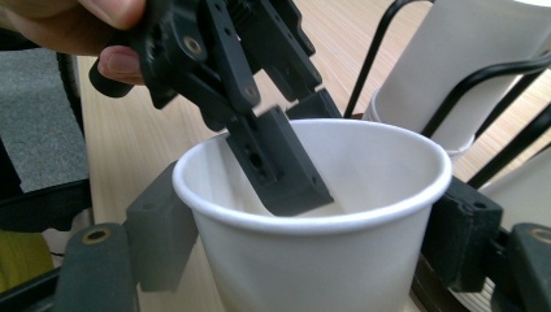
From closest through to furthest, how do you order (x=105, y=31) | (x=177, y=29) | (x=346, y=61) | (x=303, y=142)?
1. (x=177, y=29)
2. (x=303, y=142)
3. (x=105, y=31)
4. (x=346, y=61)

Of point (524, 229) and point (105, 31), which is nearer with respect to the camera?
point (524, 229)

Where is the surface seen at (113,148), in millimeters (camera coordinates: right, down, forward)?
(-135, -6, 236)

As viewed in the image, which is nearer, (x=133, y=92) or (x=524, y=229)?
(x=524, y=229)

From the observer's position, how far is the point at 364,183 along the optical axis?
3.64 inches

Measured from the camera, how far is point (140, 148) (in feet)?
0.783

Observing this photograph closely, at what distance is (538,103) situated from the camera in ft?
1.155

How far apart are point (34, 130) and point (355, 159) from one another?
1316mm

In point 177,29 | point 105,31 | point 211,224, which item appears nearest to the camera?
point 211,224

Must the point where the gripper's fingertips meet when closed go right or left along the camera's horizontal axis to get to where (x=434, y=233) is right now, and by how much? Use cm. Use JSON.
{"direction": "right", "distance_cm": 3.3}

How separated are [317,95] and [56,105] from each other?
1.345 m

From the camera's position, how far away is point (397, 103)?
182 mm

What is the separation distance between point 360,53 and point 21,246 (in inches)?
16.35

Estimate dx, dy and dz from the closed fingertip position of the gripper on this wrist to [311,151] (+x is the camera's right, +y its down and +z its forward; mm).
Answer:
(5, -8, -2)

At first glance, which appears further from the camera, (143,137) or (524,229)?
(143,137)

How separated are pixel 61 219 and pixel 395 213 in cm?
35.8

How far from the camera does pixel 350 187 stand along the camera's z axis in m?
0.096

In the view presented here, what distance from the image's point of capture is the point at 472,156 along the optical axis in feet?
0.907

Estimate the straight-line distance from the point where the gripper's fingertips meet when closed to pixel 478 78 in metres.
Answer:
0.101

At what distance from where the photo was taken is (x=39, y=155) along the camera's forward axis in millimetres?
973

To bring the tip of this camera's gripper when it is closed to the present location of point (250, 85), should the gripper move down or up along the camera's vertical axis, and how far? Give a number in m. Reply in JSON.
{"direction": "up", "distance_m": 0.030}

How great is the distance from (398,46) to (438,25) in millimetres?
290

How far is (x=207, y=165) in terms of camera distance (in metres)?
0.087

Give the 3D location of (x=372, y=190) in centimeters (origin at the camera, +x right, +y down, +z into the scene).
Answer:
(3.1, 1.1, 9.0)

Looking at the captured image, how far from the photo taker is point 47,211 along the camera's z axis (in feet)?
1.119

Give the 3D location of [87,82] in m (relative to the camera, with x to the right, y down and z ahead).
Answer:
(-0.191, -0.075, 0.286)
